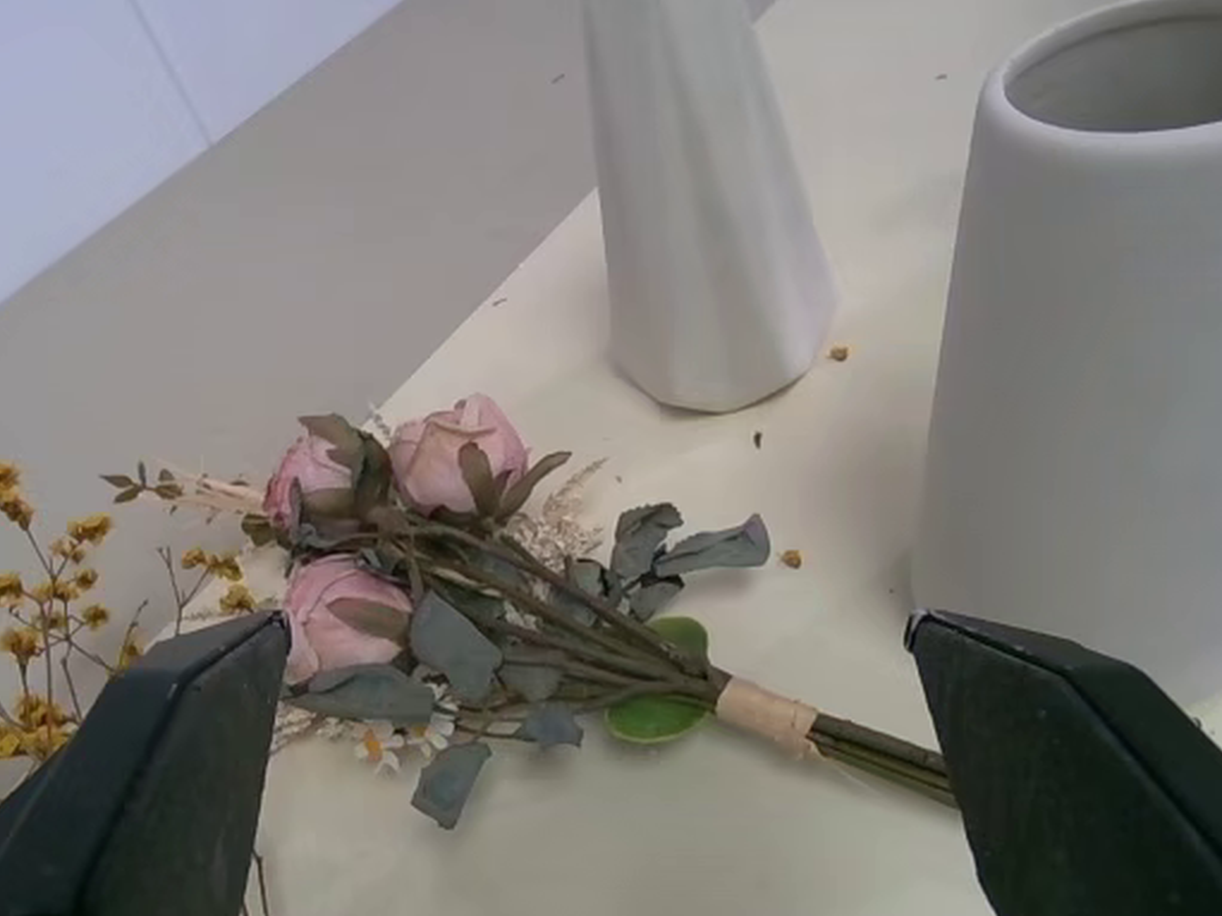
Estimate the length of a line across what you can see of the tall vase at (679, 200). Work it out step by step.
True size ≈ 6.7 cm
Endpoints: (601, 207), (801, 191)
Size in the image = sqrt((801 - 601)^2 + (207 - 191)^2) = 201 px
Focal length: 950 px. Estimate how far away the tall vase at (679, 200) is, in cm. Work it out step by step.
Depth = focal length * true size / size in the image = 950 * 6.7 / 201 = 31.7 cm
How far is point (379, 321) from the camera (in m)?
0.466
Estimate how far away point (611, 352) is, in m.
0.388
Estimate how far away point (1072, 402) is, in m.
0.171
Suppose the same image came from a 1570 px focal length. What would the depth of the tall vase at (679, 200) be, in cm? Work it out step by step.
Depth = focal length * true size / size in the image = 1570 * 6.7 / 201 = 52.3 cm
